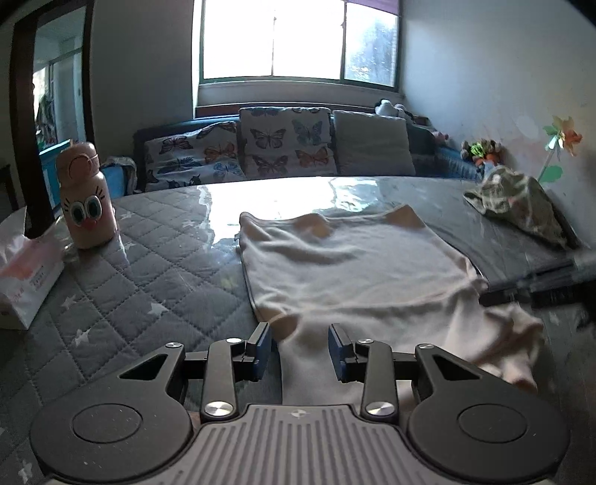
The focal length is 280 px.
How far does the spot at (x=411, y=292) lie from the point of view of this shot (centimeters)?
28.0 centimeters.

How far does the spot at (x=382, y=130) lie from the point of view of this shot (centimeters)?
179.2 centimeters.

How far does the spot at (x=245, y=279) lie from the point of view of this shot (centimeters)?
28.4 centimeters.

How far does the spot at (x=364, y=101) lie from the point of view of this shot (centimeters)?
241.5 centimeters.

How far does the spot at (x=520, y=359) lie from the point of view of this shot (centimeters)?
17.5 centimeters.

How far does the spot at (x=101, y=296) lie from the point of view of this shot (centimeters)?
24.7 centimeters.

